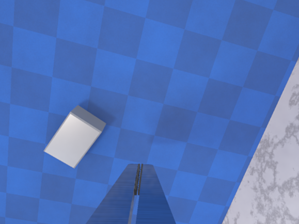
Please report the distance between the lens and the block at pixel (x=74, y=136). (in meters) Answer in JSON.
=> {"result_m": 0.160}
Would pixel (x=106, y=109) be more than 0.2 m from the camera in this shot? Answer in JSON.
=> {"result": false}
Pixel (x=271, y=61) nearer to the lens than pixel (x=44, y=163)? Answer in JSON.
=> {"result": true}
How far away from the viewer does pixel (x=229, y=33) sit (meters)? Answer in JSON.
=> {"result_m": 0.151}
